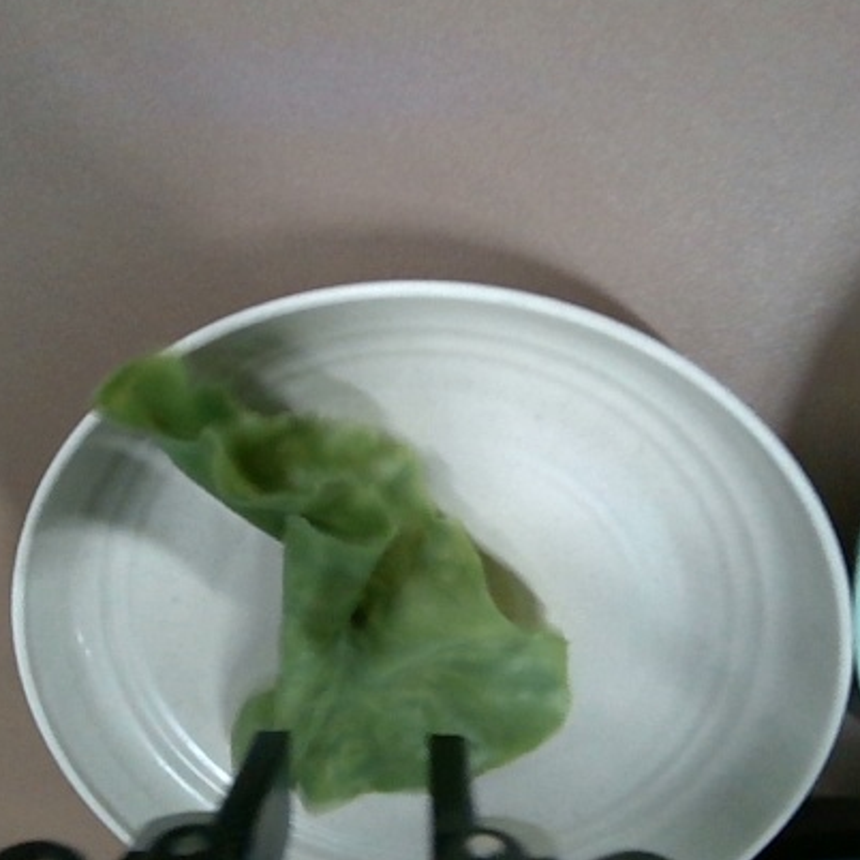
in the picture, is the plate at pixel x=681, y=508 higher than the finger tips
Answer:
Yes.
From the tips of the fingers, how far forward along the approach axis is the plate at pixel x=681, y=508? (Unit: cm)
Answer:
Approx. 2.8 cm.
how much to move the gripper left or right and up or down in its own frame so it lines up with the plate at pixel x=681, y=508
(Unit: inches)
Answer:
Right by 2.8 in / up by 2.2 in.
